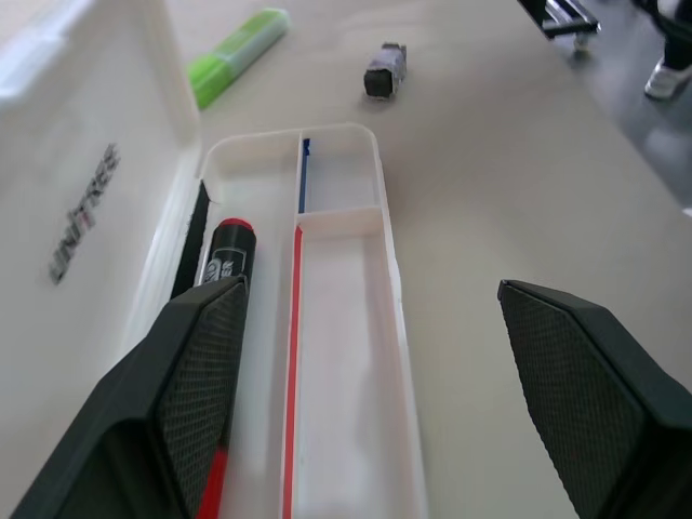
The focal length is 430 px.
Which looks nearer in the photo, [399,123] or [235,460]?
[235,460]

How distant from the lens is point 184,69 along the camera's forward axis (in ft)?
0.627

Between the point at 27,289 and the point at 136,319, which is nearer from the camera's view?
the point at 27,289

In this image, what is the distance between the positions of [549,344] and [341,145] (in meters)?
0.182

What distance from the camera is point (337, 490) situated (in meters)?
0.133

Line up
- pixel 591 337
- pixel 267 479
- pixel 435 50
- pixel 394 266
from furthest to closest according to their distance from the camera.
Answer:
pixel 435 50 → pixel 394 266 → pixel 267 479 → pixel 591 337

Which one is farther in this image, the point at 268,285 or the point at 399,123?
the point at 399,123

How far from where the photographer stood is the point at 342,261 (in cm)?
19.2

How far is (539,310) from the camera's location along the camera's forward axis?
8.5 cm

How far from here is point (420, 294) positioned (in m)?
0.177

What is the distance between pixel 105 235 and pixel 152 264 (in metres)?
0.033

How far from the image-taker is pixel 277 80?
0.976 ft

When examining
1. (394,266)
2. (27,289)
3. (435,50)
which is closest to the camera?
(27,289)

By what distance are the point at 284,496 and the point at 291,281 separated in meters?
0.078

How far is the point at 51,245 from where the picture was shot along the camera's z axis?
110 mm

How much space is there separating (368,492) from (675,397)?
3.87 inches

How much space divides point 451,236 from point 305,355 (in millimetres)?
84

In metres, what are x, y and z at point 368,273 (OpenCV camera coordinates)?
(0.010, 0.005, 0.186)

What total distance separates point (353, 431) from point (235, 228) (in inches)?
3.87

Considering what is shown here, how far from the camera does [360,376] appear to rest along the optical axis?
15.7cm

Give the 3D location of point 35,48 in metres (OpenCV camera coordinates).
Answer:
(-0.076, -0.053, 0.104)

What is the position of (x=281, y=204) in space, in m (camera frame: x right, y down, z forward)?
(-0.032, -0.029, 0.219)

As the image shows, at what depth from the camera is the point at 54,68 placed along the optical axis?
0.108 meters
